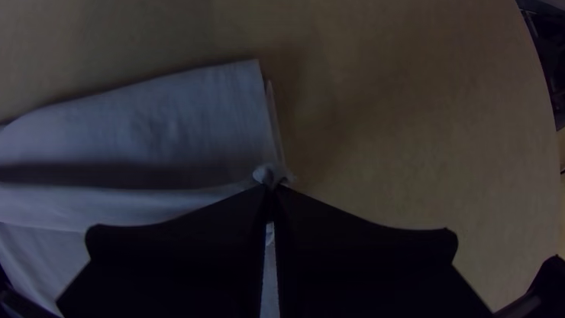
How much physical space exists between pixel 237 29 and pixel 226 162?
85 millimetres

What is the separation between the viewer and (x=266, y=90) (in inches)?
5.83

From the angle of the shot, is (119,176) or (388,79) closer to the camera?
(119,176)

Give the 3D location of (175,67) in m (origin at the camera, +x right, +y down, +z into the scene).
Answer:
(-0.067, -0.056, 0.147)

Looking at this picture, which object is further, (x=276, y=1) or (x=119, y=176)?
(x=276, y=1)

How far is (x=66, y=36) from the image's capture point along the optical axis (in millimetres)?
140

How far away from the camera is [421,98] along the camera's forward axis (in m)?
0.156

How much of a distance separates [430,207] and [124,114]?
199mm

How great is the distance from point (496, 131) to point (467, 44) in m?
0.074

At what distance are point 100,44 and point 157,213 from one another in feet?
0.422

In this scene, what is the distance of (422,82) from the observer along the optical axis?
157mm

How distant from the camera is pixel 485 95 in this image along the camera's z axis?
0.160m

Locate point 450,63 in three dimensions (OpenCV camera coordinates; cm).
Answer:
(12.8, -6.7, 15.9)

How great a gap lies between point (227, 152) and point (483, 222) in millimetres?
197

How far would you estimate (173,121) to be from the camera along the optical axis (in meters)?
0.130

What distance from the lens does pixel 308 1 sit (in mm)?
153

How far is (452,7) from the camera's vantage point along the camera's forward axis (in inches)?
6.33

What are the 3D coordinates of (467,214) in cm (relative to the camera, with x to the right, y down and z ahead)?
(13.7, 4.6, 15.7)

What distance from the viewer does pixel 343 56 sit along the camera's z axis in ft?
0.503

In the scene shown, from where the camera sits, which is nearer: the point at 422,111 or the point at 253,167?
the point at 253,167

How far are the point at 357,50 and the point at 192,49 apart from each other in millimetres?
106
